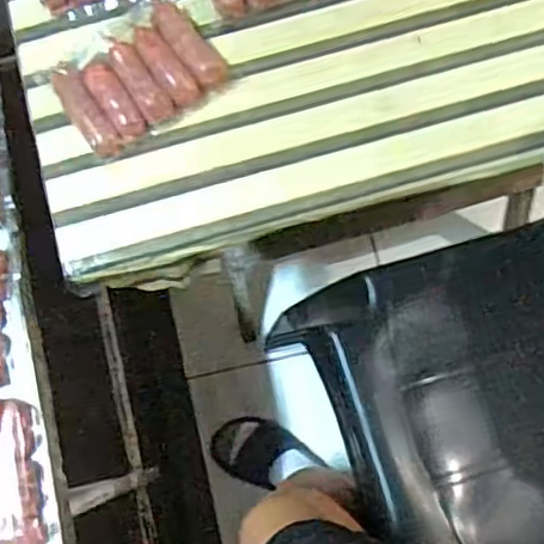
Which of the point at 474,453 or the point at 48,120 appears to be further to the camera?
the point at 474,453

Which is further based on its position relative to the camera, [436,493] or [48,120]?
[436,493]

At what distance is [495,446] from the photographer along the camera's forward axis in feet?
2.535

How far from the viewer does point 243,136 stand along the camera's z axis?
0.627 m

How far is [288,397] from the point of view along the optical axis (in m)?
1.272

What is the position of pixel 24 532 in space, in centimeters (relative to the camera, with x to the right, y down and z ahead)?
(-20.8, 21.9, 58.9)

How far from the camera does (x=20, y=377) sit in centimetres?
63.9

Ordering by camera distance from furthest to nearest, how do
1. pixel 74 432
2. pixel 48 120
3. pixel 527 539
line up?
pixel 74 432 → pixel 527 539 → pixel 48 120

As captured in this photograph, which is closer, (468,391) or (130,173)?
(130,173)

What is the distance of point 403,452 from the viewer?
0.777 meters

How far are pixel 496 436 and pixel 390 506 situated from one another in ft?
0.448

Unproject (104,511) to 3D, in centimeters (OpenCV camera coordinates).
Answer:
(-25.1, 35.8, 105.4)

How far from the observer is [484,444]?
30.46 inches

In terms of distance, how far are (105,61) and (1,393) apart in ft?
0.993

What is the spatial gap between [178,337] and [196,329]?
0.122 feet

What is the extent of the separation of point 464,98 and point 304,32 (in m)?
0.151

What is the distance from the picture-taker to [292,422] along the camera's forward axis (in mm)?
1271

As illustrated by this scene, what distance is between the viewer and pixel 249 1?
628mm

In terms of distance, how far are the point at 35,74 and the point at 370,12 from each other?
0.982 ft

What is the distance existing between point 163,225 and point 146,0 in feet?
0.860

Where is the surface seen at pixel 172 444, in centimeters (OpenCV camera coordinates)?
(-17.5, 30.2, 124.5)

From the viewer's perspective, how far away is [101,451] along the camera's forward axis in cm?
108.1

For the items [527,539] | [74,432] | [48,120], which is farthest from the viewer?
[74,432]
